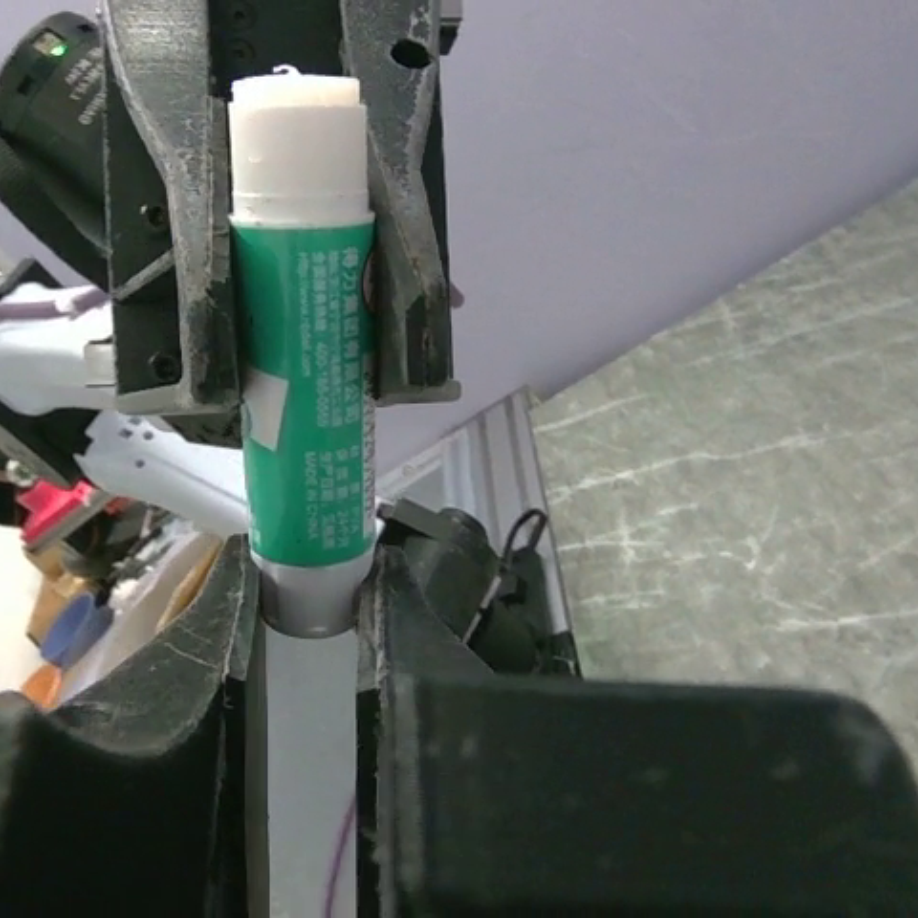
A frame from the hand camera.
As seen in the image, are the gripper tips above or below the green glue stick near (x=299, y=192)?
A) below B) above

A)

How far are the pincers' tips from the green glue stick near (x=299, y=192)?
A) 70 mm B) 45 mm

A)

